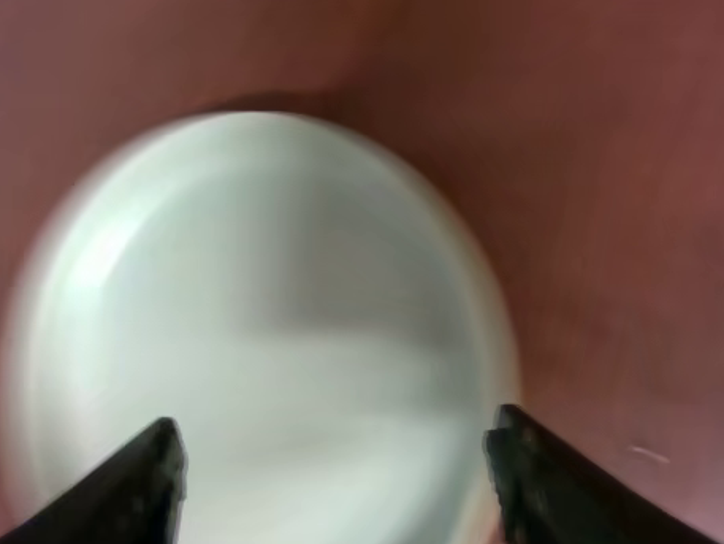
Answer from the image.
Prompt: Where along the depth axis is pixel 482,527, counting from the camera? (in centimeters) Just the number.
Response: 16.4

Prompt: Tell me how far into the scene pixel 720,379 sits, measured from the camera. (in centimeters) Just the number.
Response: 14.9

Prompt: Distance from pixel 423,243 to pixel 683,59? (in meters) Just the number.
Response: 0.095

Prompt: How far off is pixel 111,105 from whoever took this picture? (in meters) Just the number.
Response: 0.252

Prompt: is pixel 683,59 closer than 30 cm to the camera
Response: Yes.

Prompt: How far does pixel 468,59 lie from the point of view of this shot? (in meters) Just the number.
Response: 0.186

